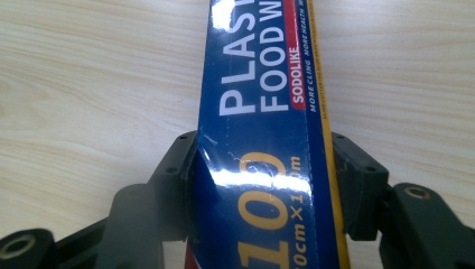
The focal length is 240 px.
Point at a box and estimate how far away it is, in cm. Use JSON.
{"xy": [268, 222], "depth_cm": 7.1}
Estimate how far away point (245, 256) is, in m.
0.071
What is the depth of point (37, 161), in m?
0.165
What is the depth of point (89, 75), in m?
0.186
